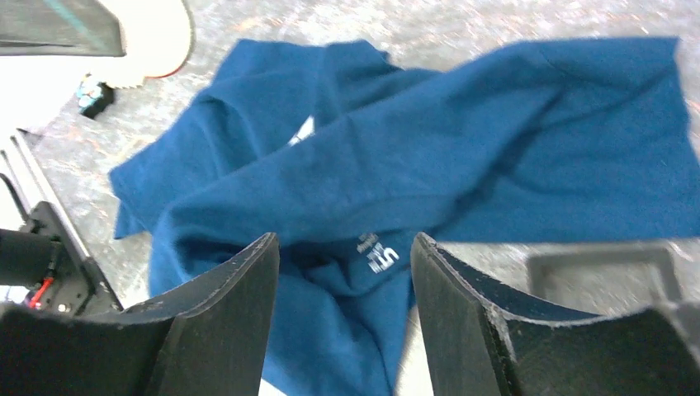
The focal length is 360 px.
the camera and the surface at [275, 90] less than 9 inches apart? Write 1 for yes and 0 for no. 0
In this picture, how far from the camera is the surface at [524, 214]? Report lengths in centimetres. About 23.7 centimetres
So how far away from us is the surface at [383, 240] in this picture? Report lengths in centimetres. About 26.4 centimetres
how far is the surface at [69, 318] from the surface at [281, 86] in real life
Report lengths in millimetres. About 322 millimetres
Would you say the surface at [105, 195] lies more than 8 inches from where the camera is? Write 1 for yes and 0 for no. 1
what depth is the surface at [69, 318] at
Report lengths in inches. About 1.6 inches
